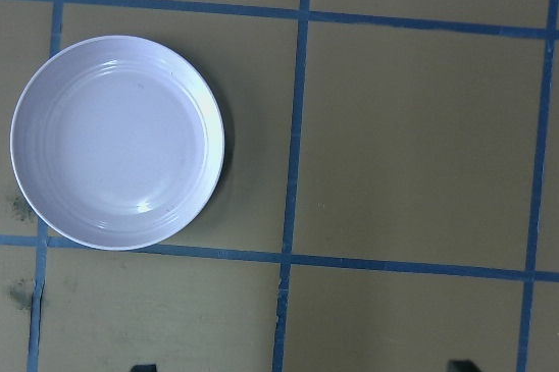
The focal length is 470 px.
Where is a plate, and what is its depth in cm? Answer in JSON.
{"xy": [117, 142], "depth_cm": 45.7}
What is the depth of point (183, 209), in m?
0.449
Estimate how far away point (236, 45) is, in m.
0.458
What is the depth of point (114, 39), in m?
0.434
